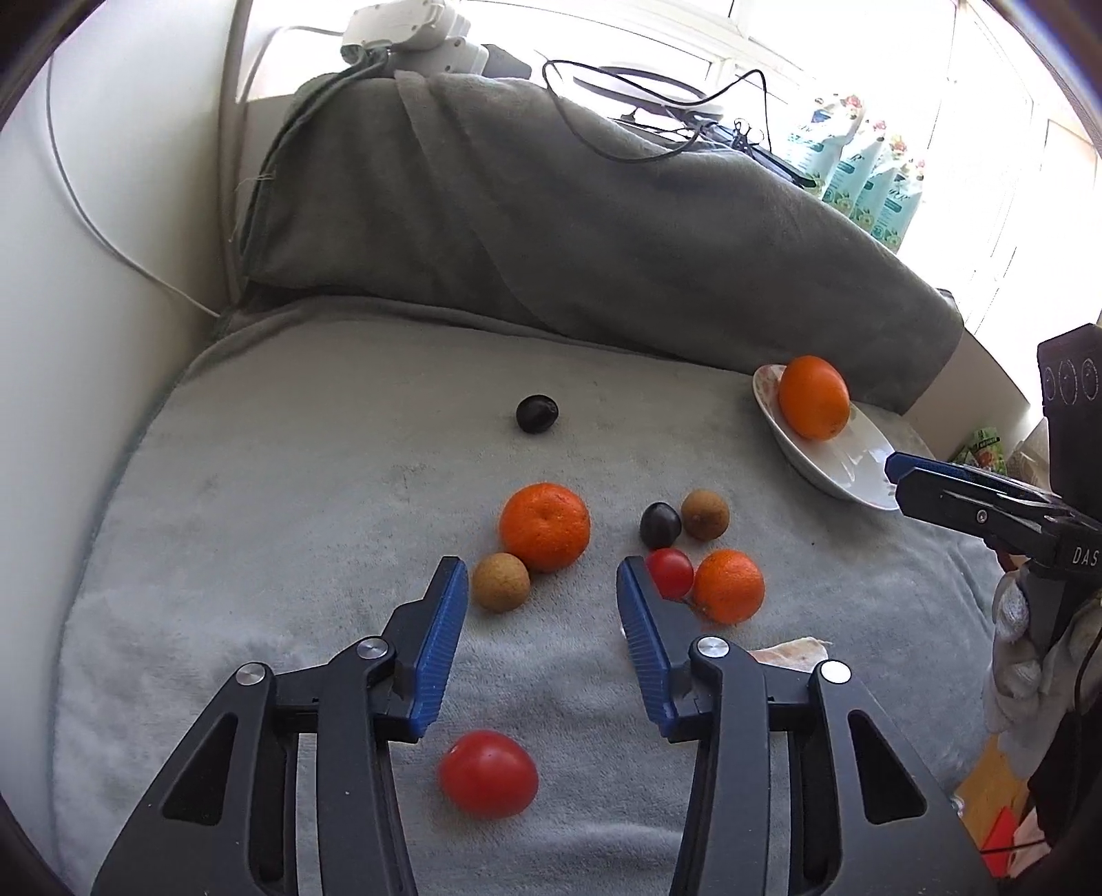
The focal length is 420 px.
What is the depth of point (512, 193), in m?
0.251
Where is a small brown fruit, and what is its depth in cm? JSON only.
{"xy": [499, 583], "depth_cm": 16.4}
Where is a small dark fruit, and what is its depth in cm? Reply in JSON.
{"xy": [537, 412], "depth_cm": 24.9}
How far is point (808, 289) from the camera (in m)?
0.319
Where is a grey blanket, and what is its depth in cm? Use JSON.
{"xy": [449, 191], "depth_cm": 24.5}
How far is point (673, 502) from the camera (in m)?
0.241
